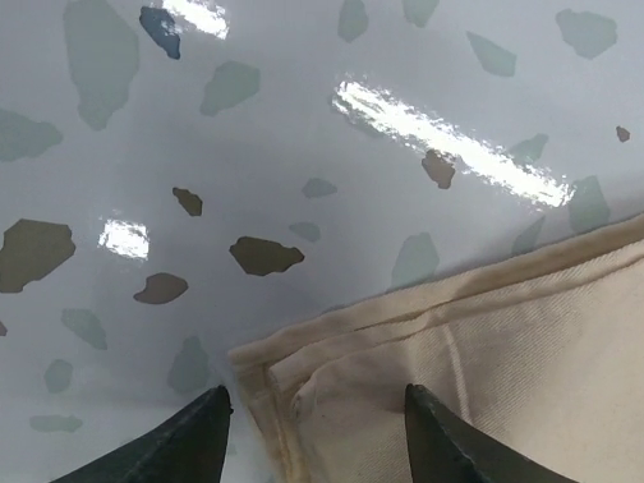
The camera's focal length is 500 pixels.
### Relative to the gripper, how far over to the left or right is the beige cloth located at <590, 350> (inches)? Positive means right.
3.4

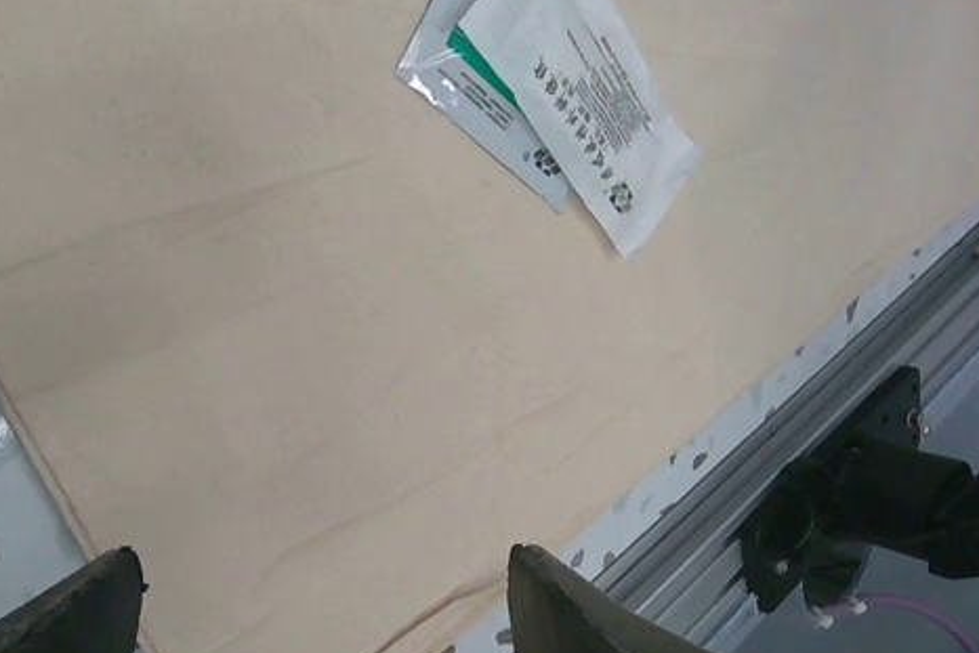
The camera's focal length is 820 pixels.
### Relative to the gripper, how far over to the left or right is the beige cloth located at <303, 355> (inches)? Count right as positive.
-0.5

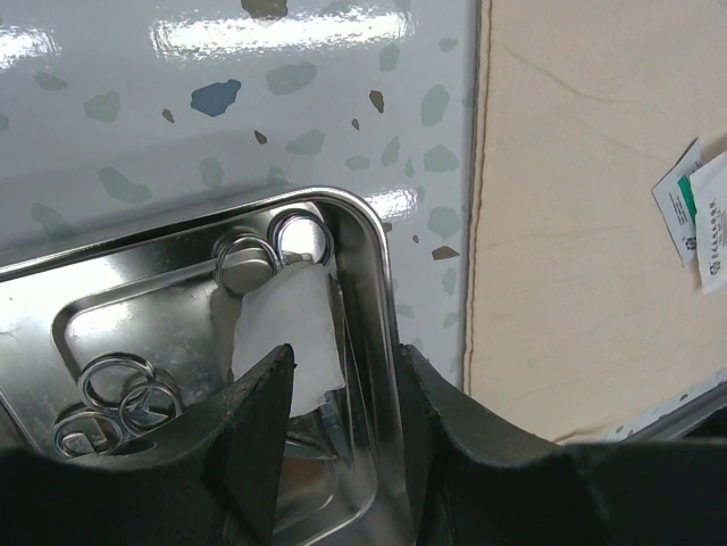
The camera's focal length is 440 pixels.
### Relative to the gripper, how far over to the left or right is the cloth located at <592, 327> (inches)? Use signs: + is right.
6.7

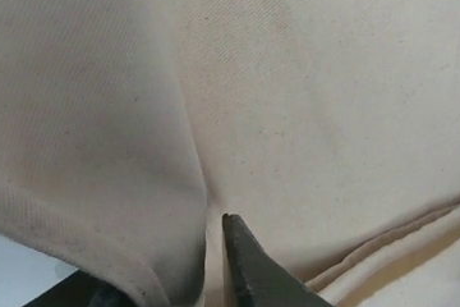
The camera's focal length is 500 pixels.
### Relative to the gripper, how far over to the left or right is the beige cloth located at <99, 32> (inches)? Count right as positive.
-0.8

